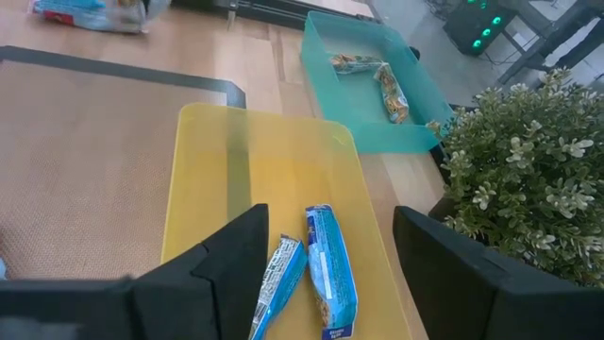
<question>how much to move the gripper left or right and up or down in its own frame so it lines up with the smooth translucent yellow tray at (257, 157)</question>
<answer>6.6 cm left, then 6.4 cm down</answer>
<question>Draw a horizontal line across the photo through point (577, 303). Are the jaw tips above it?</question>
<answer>yes</answer>
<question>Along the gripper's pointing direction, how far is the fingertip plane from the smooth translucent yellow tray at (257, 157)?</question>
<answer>26.0 cm</answer>
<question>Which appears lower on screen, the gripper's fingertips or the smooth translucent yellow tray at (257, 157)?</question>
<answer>the gripper's fingertips</answer>
